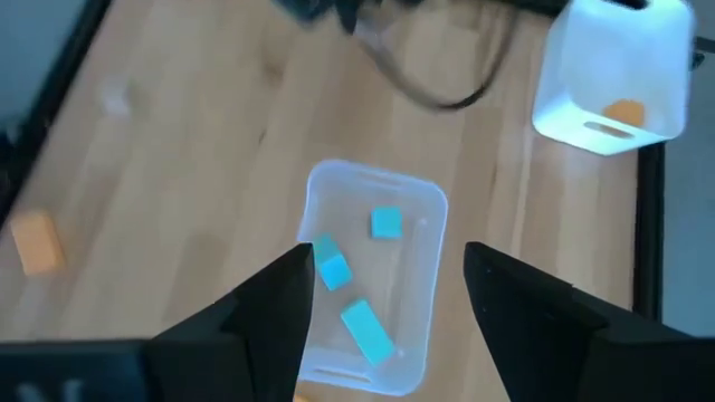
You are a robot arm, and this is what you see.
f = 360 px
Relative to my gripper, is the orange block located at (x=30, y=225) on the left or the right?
Left

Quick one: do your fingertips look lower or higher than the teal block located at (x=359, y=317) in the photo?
Higher

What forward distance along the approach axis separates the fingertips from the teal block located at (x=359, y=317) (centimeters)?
20.2cm

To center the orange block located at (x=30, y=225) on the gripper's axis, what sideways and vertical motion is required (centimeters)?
Left: 35.3cm, down: 10.2cm

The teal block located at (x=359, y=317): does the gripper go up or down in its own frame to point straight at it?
Down

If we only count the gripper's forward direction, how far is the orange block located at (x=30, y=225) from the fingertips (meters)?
0.244m

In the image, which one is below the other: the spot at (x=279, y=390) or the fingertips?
The spot at (x=279, y=390)

